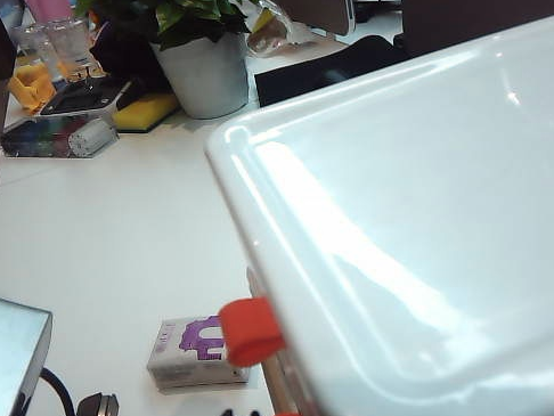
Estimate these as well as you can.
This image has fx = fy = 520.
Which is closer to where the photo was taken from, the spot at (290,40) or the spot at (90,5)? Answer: The spot at (90,5).
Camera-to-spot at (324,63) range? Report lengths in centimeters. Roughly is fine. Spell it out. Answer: Ninety-four centimetres.
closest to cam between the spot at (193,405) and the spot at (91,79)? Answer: The spot at (193,405).
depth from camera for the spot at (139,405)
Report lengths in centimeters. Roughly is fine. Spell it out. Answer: Forty centimetres.
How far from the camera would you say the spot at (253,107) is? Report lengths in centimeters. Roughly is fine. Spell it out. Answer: Ninety centimetres.
